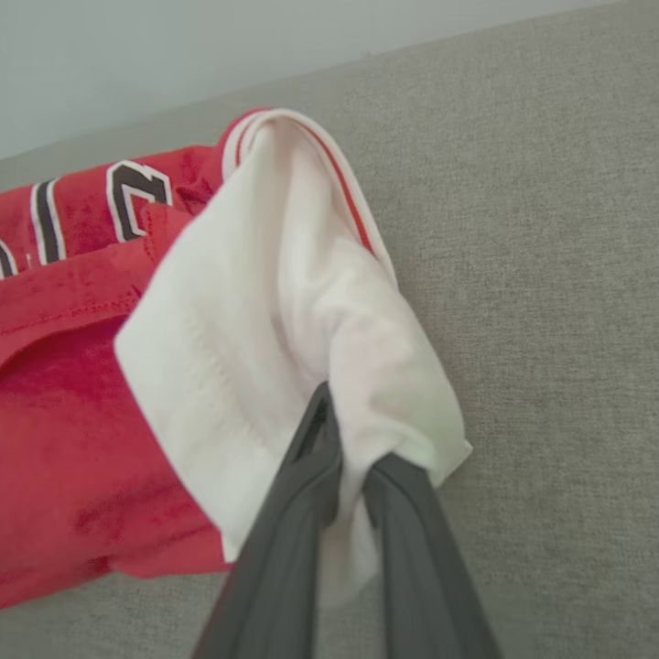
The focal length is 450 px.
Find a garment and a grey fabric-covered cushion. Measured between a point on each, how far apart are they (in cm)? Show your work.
Garment: pixel (23, 497), depth ≈ 13.3 cm
Grey fabric-covered cushion: pixel (649, 166), depth ≈ 18.2 cm
Difference across the image ≈ 25.0 cm
Depth difference = 18.2 - 13.3 = 4.9 cm
Straight-line distance = sqrt(difference across the image^2 + depth difference^2) = sqrt(25.0^2 + 4.9^2) = 25.5 cm
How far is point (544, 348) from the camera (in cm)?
15.7
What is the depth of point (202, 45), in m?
0.477
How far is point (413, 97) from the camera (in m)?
0.253
